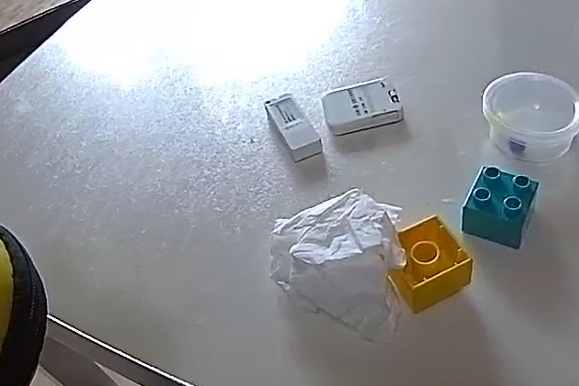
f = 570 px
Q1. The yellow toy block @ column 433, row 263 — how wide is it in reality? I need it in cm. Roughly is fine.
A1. Best guess: 4 cm.

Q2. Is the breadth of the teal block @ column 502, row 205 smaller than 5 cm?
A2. Yes

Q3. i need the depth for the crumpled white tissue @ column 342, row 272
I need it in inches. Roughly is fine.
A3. Depth: 10 in.

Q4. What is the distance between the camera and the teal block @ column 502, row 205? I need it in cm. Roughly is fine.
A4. It's roughly 26 cm from the lens.

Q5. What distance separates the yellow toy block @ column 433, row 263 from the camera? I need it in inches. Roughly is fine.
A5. Somewhere near 10 in.

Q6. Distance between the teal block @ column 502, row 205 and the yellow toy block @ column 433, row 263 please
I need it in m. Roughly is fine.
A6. It comes to 0.05 m.

